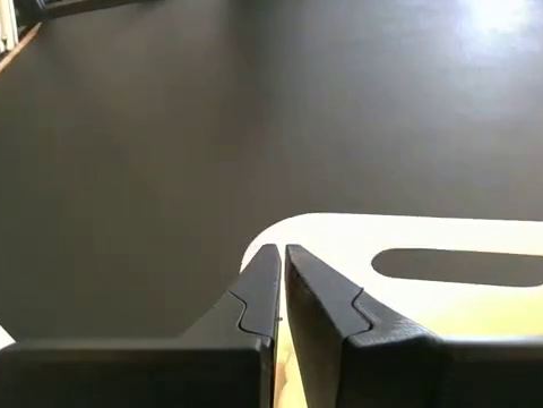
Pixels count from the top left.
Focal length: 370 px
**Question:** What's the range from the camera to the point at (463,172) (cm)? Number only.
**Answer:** 22.3

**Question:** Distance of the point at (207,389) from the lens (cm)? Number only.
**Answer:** 3.5

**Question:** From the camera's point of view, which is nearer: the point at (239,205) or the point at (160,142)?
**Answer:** point at (239,205)

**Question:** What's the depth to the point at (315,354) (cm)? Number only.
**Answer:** 7.6

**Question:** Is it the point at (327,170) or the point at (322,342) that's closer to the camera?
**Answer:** point at (322,342)

